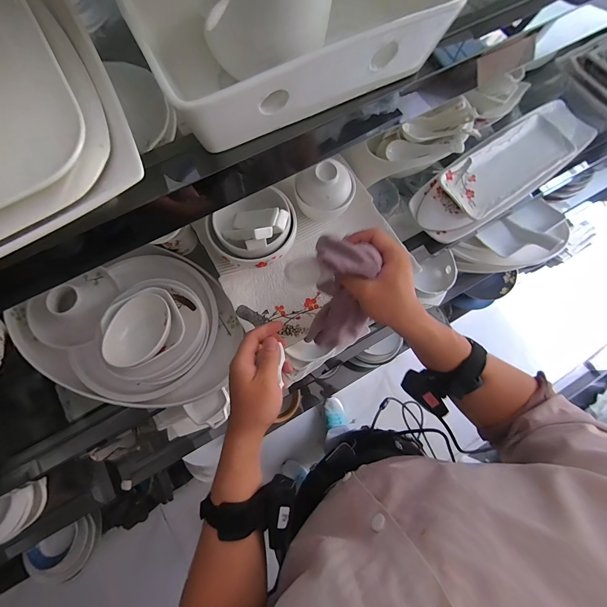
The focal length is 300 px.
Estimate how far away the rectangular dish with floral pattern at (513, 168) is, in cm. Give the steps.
Endpoints: (455, 204), (578, 119)
Physical span ≈ 30.0 cm
Apparent span = √((578 − 455)² + (204 − 119)²) = 150 px
Distance = focal length × physical span / apparent span = 300 × 30.0 / 150 = 60.0 cm
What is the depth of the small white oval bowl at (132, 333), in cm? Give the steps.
Endpoints: (139, 292), (139, 364)
Physical span ≈ 11.2 cm
Apparent span = 364 − 292 = 72 px
Distance = focal length × physical span / apparent span = 300 × 11.2 / 72 = 46.7 cm
